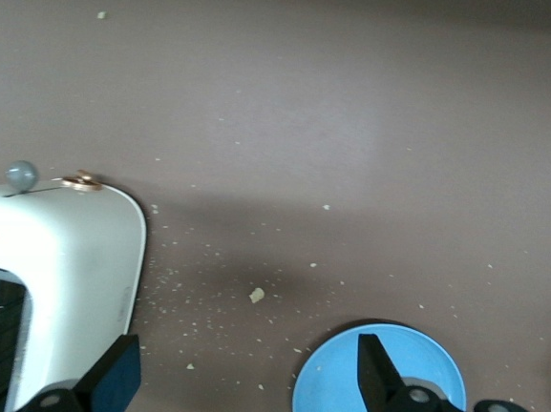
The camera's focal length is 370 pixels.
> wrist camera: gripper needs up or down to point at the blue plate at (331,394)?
down
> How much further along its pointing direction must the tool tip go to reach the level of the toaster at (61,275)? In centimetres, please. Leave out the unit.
11.1
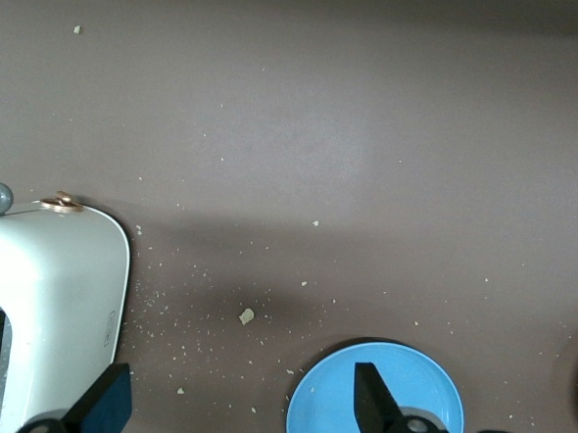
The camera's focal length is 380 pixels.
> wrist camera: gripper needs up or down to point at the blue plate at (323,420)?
down
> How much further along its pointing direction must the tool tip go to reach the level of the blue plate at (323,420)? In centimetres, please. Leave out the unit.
26.2
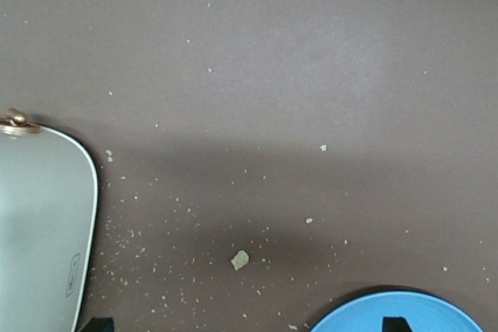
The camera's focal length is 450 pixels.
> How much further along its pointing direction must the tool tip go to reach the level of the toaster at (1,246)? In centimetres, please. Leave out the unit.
11.5
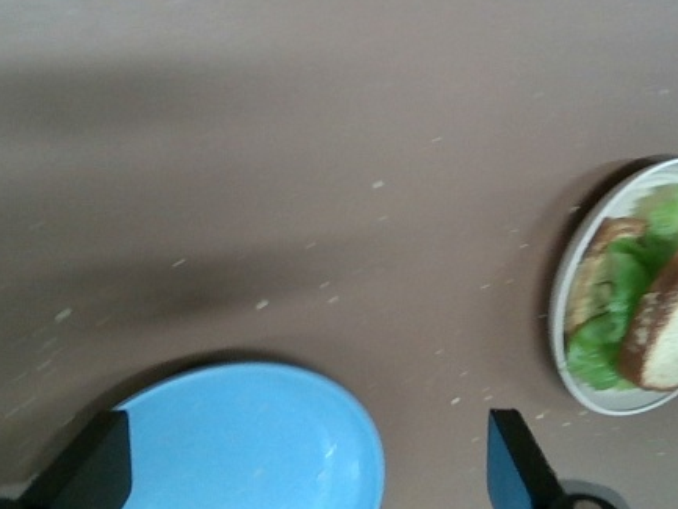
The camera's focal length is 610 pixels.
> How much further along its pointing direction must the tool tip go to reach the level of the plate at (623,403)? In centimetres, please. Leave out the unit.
28.2
